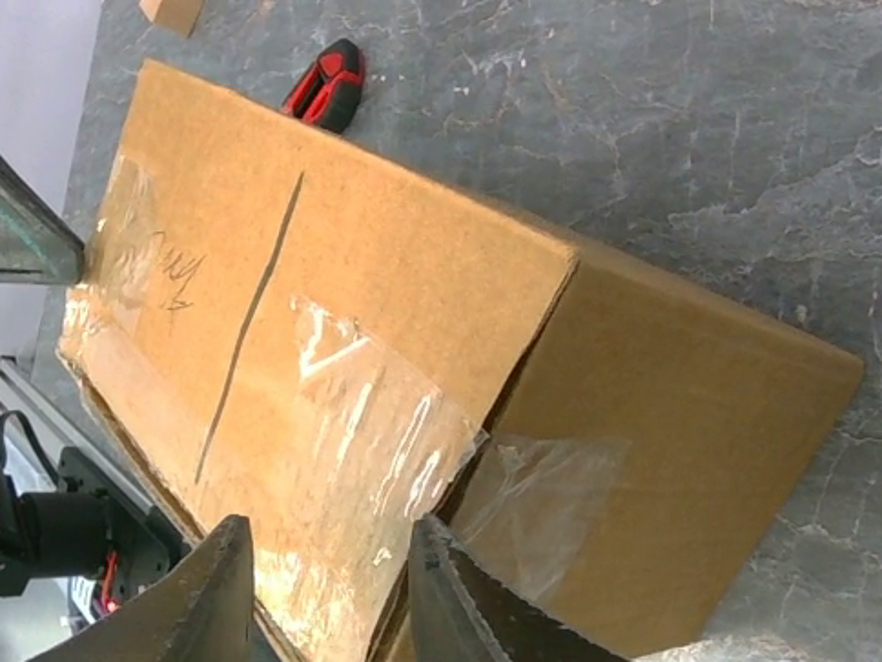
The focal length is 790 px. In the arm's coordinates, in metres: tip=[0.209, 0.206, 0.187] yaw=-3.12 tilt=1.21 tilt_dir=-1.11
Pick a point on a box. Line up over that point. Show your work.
Box: at (367, 356)
Spot straight below the gripper: (389, 529)
Error right in the picture ≈ -0.006 m
Error up in the picture ≈ 0.036 m
Picture right, in the arm's axes = (cos(yaw), sin(yaw)) = (cos(-3.12), sin(-3.12)) = (-1.000, -0.022)
Picture up, in the arm's axes = (-sin(yaw), cos(yaw)) = (0.022, -1.000)
Move = error right × picture right + error up × picture up = -0.006 × (-1.000, -0.022) + 0.036 × (0.022, -1.000) = (0.007, -0.036) m
Target = tip + move = (0.209, 0.206) + (0.007, -0.036) = (0.216, 0.170) m
Length of the move = √(0.007² + (-0.036)²) = 0.037 m
Already lined up (within 0.02 m)? 0.037 ≥ 0.02, so no
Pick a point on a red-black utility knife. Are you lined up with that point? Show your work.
Red-black utility knife: at (323, 99)
Spot straight below the gripper: (389, 529)
Error right in the picture ≈ -0.184 m
Error up in the picture ≈ 0.227 m
Picture right, in the arm's axes = (cos(yaw), sin(yaw)) = (cos(-3.12), sin(-3.12)) = (-1.000, -0.022)
Picture up, in the arm's axes = (-sin(yaw), cos(yaw)) = (0.022, -1.000)
Move = error right × picture right + error up × picture up = -0.184 × (-1.000, -0.022) + 0.227 × (0.022, -1.000) = (0.189, -0.223) m
Target = tip + move = (0.209, 0.206) + (0.189, -0.223) = (0.398, -0.017) m
Length of the move = √(0.189² + (-0.223)²) = 0.292 m
Lined up (within 0.02 m)? 0.292 ≥ 0.02, so no
